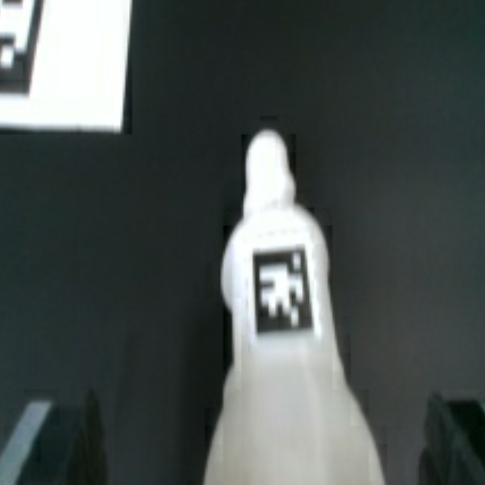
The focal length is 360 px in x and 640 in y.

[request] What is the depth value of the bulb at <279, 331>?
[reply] ~5 in.
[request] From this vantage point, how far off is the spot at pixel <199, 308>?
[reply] ~7 in.
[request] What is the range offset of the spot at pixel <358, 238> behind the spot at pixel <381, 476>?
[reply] ~3 in.
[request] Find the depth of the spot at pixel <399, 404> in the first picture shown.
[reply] ~6 in.
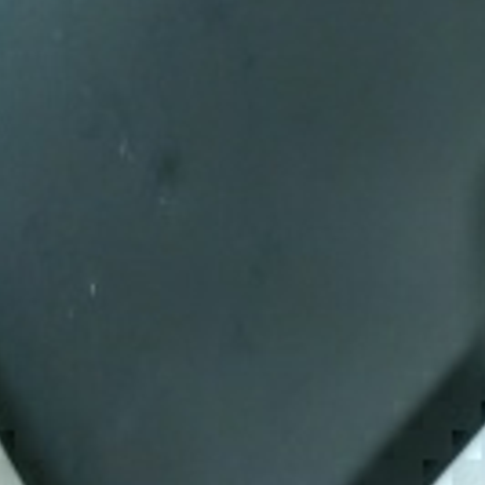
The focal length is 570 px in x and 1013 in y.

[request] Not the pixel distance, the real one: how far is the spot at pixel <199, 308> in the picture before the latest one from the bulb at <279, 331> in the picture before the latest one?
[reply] ~2 in.
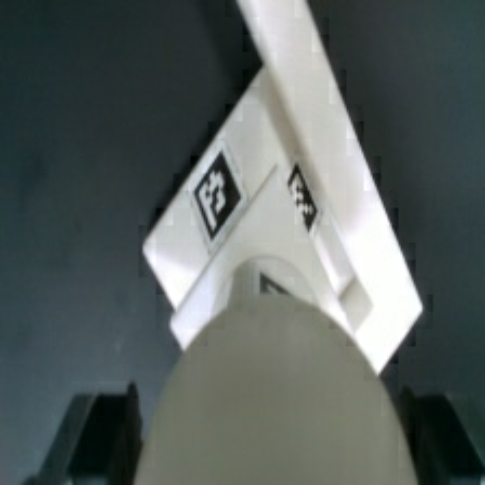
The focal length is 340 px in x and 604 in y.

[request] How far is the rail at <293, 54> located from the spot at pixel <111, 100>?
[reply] ~4 in.
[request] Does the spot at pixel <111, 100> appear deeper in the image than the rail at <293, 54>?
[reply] Yep.
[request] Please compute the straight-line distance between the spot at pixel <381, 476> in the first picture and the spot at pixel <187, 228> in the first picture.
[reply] ~4 in.
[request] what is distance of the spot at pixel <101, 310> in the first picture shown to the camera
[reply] ~7 in.
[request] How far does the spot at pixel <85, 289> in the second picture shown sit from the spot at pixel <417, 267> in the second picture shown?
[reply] ~4 in.
